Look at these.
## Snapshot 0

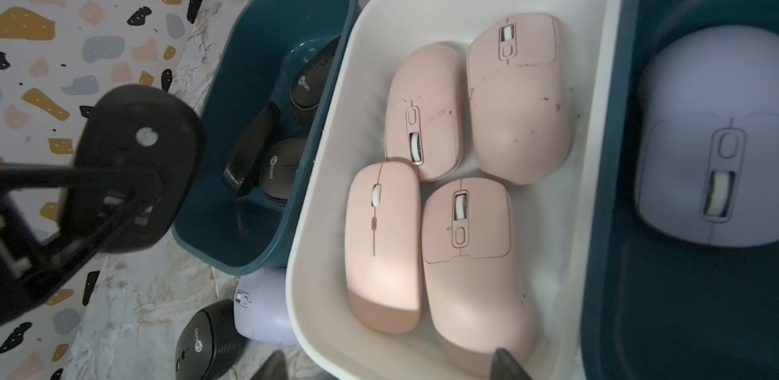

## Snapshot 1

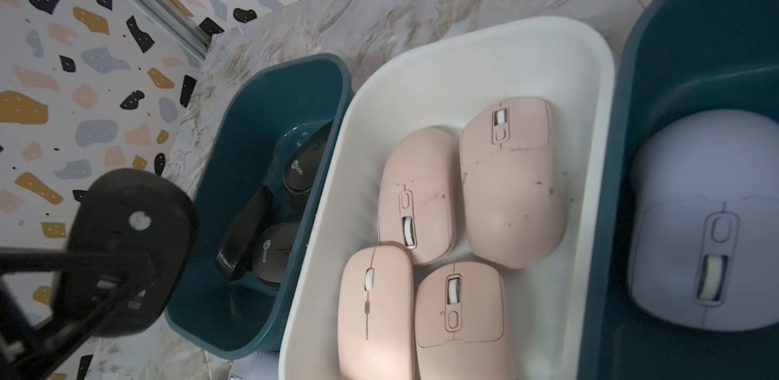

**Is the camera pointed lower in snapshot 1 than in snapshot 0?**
no

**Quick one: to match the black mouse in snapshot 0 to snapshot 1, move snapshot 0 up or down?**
down

